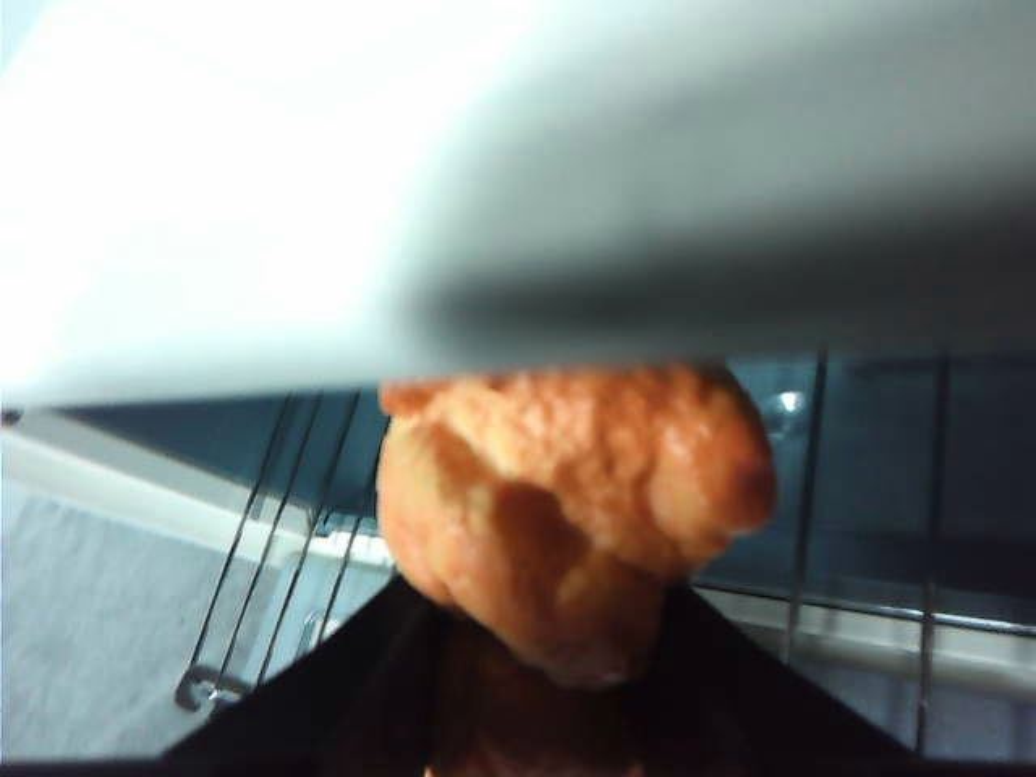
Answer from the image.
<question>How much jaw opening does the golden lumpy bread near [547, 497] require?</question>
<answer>4.5 cm</answer>
